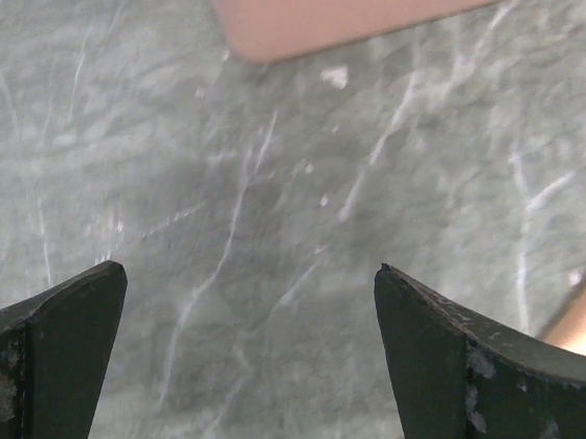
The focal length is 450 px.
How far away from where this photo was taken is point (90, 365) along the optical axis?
11.9 centimetres

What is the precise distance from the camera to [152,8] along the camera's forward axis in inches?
8.35

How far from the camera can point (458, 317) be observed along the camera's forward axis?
0.10 m

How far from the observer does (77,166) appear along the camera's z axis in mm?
188

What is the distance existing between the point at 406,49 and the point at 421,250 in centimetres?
9.9

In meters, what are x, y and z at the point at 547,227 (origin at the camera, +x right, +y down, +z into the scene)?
(0.111, 0.003, 0.203)

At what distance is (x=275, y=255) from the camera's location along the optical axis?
0.19 m

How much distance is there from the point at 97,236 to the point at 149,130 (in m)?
0.05

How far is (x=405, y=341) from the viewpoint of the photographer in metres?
0.12

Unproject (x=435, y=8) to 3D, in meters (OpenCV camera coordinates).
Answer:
(0.070, -0.104, 0.226)

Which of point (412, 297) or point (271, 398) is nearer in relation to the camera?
point (412, 297)

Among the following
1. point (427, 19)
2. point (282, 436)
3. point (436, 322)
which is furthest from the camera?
point (427, 19)

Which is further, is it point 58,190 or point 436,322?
point 58,190

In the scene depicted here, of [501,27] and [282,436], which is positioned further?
[501,27]

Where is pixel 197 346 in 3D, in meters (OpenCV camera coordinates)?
(-0.037, 0.050, 0.174)

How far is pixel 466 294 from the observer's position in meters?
0.19

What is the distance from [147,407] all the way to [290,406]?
0.05 meters

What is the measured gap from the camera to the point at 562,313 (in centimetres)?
19.3

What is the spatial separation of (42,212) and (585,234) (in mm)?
233

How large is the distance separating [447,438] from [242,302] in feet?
0.34

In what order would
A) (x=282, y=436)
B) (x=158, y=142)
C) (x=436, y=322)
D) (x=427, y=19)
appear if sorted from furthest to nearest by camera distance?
1. (x=427, y=19)
2. (x=158, y=142)
3. (x=282, y=436)
4. (x=436, y=322)

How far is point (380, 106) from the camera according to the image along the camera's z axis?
0.21 m

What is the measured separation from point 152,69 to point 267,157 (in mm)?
68
